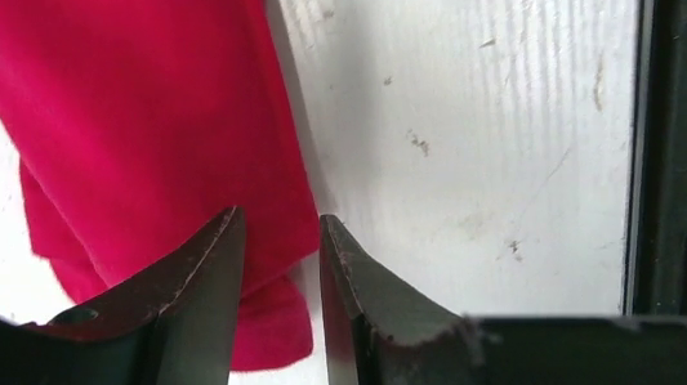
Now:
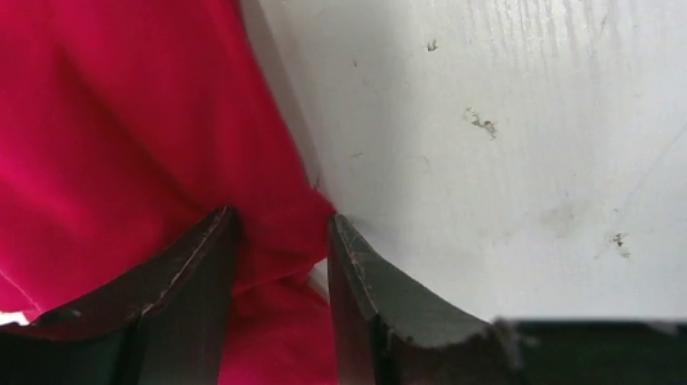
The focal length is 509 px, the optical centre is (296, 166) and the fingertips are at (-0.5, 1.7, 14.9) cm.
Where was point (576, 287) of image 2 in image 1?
[482, 283]
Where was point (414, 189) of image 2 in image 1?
[366, 190]
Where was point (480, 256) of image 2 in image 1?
[411, 250]
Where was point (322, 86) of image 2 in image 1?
[306, 101]
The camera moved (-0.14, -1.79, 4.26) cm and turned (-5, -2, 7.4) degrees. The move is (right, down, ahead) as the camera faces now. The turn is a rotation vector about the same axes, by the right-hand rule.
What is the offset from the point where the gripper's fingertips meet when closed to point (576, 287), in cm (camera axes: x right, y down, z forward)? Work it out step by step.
Match in image 1: (482, 283)
Lens distortion: small
Without the rotation = (482, 283) rotated by (5, 2, -7.4) degrees = (510, 213)
Disparity in y = 213 - 287 = -74 px
Pixels from centre = 213 - 166 = 47 px
Depth = (focal length × move down - pixels from centre × move ahead) / disparity = (509 × (-1.79) - 47 × 4.26) / (-74) = (-911.11 - 200.22) / (-74) = -1111.33 / (-74) = 15.0 cm
Right of the camera ≈ 8.4 cm
Down from the camera ≈ 3.6 cm
From the fingertips = (right, down, depth) - fingertips = (8.4, 3.6, 15.0) - (-0.5, 1.7, 14.9) = (8.9, 1.9, 0.1) cm
Between the fingers? no
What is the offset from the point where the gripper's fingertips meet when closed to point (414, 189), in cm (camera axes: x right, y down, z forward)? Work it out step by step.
Match in image 1: (366, 190)
Lens distortion: small
Without the rotation = (366, 190) rotated by (5, 2, -7.4) degrees = (384, 135)
Disparity in y = 135 - 189 = -54 px
Pixels from centre = 135 - 166 = -31 px
Depth = (focal length × move down - pixels from centre × move ahead) / disparity = (509 × (-1.79) - (-31) × 4.26) / (-54) = (-911.11 - (-132.06)) / (-54) = -779.05 / (-54) = 14.4 cm
Right of the camera = (x - centre x) × depth / focal length = (414 - 296) × 14.4 / 509 = 3.3 cm
Down from the camera = (y - centre y) × depth / focal length = (189 - 166) × 14.4 / 509 = 0.7 cm
From the fingertips = (right, down, depth) - fingertips = (3.3, 0.7, 14.4) - (-0.5, 1.7, 14.9) = (3.8, -1.0, -0.5) cm
Between the fingers? maybe
